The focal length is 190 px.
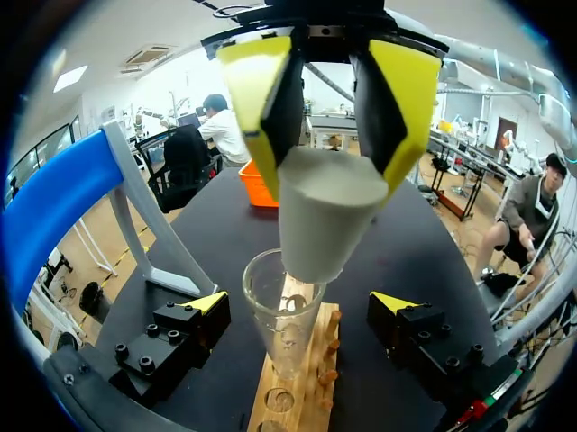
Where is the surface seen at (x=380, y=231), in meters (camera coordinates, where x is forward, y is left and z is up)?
(0.378, -0.175, -0.014)

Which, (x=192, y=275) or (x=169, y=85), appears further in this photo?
(x=169, y=85)

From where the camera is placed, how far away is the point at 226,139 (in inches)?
59.83

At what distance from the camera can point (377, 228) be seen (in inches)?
15.25

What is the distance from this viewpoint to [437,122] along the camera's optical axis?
3596mm

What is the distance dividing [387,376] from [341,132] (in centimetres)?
166.5

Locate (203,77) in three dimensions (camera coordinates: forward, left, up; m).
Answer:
(3.924, 2.825, 4.423)

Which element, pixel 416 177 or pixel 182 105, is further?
pixel 182 105

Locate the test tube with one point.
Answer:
[281, 315]

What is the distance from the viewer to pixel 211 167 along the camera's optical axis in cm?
111.6

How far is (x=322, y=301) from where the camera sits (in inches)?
10.16

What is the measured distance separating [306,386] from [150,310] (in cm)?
26.5

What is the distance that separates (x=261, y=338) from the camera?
8.40 inches

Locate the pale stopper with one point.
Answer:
[325,211]

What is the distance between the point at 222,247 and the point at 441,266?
430 mm

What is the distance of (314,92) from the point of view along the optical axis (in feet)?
13.183

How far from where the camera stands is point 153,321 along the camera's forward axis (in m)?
0.209

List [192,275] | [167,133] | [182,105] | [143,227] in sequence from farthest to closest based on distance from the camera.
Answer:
[182,105]
[143,227]
[167,133]
[192,275]

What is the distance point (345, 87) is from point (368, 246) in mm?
5189
